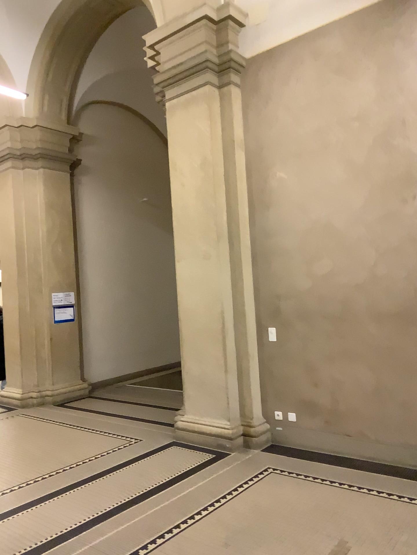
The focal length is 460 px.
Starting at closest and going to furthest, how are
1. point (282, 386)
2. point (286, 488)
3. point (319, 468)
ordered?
point (286, 488)
point (319, 468)
point (282, 386)

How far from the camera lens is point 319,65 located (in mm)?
4598

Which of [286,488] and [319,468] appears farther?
[319,468]

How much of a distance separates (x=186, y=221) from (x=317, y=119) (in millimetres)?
1678

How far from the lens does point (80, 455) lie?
15.5 feet

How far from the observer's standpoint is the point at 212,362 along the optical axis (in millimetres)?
4980

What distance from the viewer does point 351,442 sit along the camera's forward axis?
173 inches

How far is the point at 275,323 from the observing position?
16.2ft

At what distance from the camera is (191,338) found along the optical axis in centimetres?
497

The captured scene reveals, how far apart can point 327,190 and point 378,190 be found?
19.4 inches

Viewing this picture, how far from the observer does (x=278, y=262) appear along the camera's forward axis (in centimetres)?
490

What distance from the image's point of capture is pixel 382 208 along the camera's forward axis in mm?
4211

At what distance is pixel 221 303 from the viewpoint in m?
4.98

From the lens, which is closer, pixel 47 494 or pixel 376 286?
pixel 47 494

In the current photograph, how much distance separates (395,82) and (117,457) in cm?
442

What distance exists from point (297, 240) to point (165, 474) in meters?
2.59

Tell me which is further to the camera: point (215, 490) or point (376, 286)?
point (376, 286)

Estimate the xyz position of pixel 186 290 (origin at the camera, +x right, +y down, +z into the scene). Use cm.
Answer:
(-22, 20, 492)

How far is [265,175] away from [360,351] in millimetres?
2071

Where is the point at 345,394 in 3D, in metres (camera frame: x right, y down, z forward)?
(1.33, 1.19, 4.46)

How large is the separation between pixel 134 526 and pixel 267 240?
2975mm

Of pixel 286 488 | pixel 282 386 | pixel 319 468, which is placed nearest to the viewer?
pixel 286 488

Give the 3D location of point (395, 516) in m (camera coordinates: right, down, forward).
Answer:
(1.30, 1.70, 3.20)
